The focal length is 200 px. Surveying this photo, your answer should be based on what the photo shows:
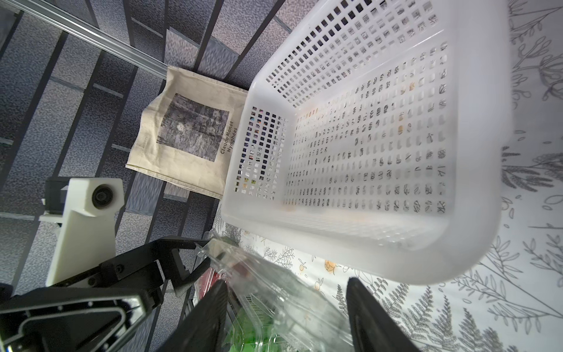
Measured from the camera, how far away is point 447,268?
0.083 metres

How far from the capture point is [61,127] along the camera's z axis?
55.8cm

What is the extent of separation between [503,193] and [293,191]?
0.849 ft

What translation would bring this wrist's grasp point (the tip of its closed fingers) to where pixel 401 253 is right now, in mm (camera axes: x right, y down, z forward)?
(58, -15, 3)

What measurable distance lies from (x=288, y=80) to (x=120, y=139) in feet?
1.983

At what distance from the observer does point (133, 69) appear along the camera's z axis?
65.2 cm

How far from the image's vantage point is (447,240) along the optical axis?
0.085 meters

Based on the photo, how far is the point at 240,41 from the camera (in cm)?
49.8

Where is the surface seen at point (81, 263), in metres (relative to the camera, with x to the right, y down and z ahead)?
(-0.166, 0.066, 0.161)

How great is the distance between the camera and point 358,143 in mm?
265

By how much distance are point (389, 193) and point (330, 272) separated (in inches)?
4.76

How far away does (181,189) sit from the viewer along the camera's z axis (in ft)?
2.388

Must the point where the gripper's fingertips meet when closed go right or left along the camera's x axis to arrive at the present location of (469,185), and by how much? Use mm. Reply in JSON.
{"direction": "right", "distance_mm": 79}

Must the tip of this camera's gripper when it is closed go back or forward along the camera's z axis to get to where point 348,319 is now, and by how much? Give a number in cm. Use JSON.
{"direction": "back", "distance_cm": 2.3}

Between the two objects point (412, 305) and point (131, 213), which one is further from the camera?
point (131, 213)

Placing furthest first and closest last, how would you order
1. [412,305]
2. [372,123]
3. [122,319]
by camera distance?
1. [372,123]
2. [412,305]
3. [122,319]

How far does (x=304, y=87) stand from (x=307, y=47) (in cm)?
6.9

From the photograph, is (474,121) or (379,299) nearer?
(474,121)

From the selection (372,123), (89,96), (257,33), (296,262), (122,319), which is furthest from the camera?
(89,96)

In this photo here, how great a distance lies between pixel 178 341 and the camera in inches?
2.38

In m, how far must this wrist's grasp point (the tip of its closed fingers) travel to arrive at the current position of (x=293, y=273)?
0.235

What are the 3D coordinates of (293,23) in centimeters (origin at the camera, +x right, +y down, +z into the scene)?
(2.0, -30.5, 41.7)

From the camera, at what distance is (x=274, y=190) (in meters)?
0.387

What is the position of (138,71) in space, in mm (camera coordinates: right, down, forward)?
(-487, -332, 660)

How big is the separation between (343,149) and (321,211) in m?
0.091

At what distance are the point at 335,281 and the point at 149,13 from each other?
68.0 cm

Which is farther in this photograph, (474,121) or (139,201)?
(139,201)
